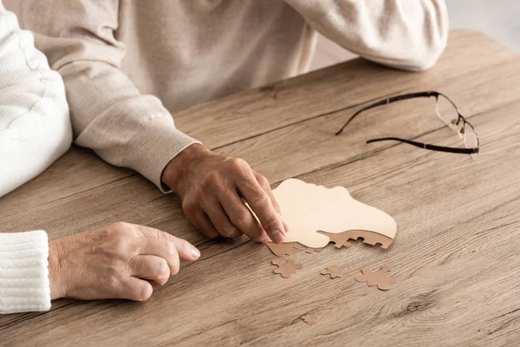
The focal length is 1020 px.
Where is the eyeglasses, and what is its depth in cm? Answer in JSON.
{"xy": [443, 114], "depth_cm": 125.4}
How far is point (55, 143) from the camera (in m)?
1.16
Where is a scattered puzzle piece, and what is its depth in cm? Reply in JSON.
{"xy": [376, 278], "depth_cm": 100.1}
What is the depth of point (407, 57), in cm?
131.5
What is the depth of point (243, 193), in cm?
105.8
